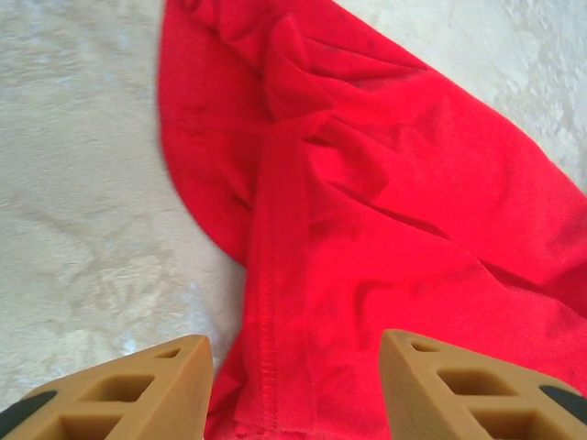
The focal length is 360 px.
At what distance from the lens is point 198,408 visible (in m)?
0.084

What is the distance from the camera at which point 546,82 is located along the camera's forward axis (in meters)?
0.311

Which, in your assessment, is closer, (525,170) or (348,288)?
(348,288)

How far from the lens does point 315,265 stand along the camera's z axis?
0.527 feet

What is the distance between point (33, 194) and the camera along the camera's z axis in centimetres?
12.9

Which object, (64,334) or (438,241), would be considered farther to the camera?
(438,241)

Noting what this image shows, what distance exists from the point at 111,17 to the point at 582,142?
1.329 ft

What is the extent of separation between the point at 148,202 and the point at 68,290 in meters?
0.044

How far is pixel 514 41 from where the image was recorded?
0.289 metres

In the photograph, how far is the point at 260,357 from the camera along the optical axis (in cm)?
15.3

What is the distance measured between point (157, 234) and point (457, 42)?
242 millimetres

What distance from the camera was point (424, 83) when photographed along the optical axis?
0.646 ft

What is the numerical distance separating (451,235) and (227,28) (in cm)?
16.0

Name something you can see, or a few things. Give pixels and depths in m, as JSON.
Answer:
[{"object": "t-shirt", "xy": [385, 211], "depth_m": 0.178}]

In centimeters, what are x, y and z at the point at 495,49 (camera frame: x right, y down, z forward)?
(16.1, -13.1, 27.6)

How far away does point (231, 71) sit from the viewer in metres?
0.165

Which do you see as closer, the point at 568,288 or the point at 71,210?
the point at 71,210

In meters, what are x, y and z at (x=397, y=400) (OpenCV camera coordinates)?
(0.024, 0.041, 0.080)
